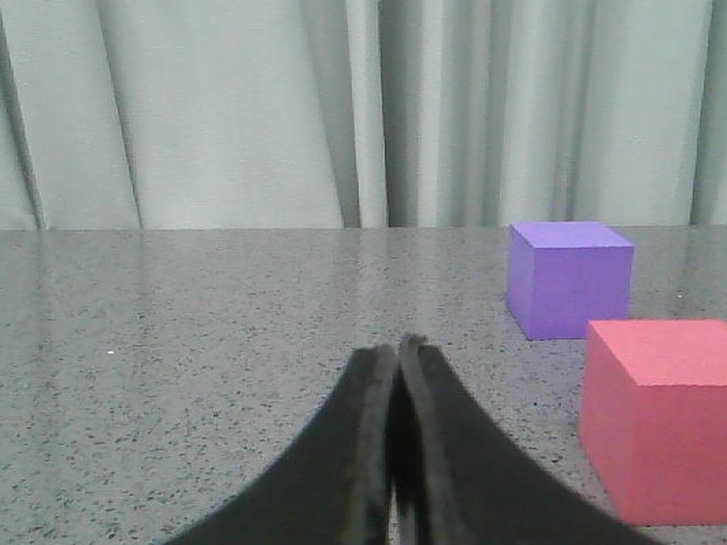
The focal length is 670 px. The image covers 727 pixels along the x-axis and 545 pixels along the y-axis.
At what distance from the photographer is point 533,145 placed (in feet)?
2.106

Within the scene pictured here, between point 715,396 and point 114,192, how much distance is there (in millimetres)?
567

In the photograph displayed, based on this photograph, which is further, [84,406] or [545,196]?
[545,196]

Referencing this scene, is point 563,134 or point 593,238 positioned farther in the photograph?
point 563,134

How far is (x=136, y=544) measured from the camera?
25.2 cm

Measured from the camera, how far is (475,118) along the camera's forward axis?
0.656 metres

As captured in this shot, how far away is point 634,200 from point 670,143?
6.5cm

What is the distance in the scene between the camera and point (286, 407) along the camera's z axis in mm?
340

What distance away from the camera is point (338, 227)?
2.182 feet

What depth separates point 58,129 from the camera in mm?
627

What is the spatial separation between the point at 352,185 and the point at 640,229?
0.287 metres

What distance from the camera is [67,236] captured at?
64.7 cm

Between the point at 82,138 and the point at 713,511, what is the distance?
23.05 inches

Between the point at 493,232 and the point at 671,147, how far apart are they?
7.62 inches

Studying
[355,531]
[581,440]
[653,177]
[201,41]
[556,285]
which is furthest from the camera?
[653,177]

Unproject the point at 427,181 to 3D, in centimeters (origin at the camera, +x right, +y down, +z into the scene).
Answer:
(6.3, -9.0, 65.5)

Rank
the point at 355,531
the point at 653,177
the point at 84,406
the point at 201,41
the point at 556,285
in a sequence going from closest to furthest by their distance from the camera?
the point at 355,531 → the point at 84,406 → the point at 556,285 → the point at 201,41 → the point at 653,177

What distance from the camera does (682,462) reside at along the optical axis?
9.63 inches

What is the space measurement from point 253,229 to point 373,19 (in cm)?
22.8

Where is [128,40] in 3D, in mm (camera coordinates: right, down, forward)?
(-213, -211, 612)

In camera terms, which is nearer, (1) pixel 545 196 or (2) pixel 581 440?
(2) pixel 581 440

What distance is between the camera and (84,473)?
0.294 meters

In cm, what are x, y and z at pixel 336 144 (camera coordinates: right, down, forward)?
(-2.7, -12.5, 64.9)
